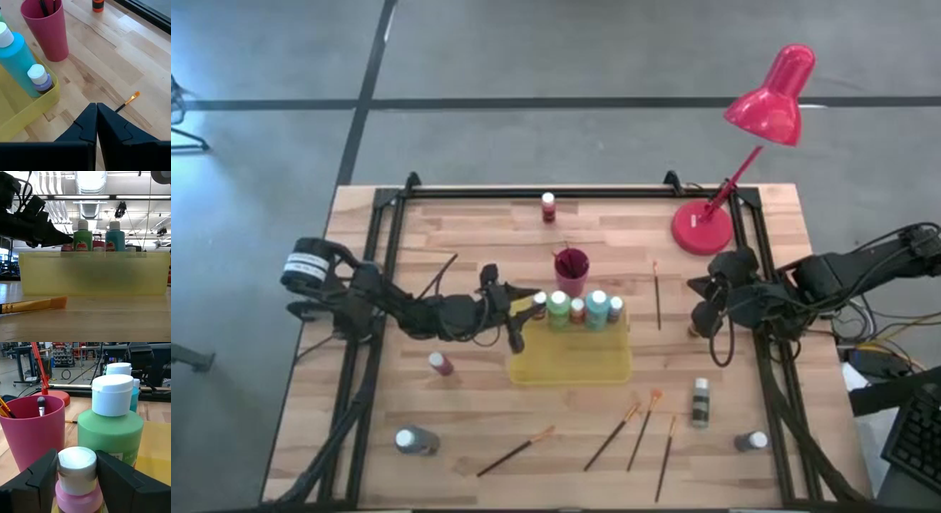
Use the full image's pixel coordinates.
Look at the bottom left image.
- How far are the green bottle near (110,423) and the white cap near (76,466) from each other? Use a full sentence.
- The distance of the green bottle near (110,423) from the white cap near (76,466) is about 3.7 centimetres.
- What distance separates the green bottle near (110,423) from the camera? Use a full sentence.
- The photo places the green bottle near (110,423) at a depth of 10.6 centimetres.
- Verify: the spot at (3,420) has smaller depth from the camera than the white cap near (76,466).
- no
- Say the depth of the spot at (15,382). Use a full sentence.
- The distance between the lens and the spot at (15,382) is 373.4 centimetres.
- i need the depth for the spot at (153,446)
Use a full sentence.
- Looking through the camera, the spot at (153,446) is about 28.5 centimetres away.
- What's the camera depth reading for the spot at (83,395)? Use a full sentence.
- In camera coordinates, the spot at (83,395) has a depth of 58.8 centimetres.
- Does the spot at (158,389) lie beyond 30 centimetres of the camera?
- yes
- Depth reading at the spot at (42,383)? Use a full sentence.
- From where the picture was taken, the spot at (42,383) is about 51.0 centimetres away.
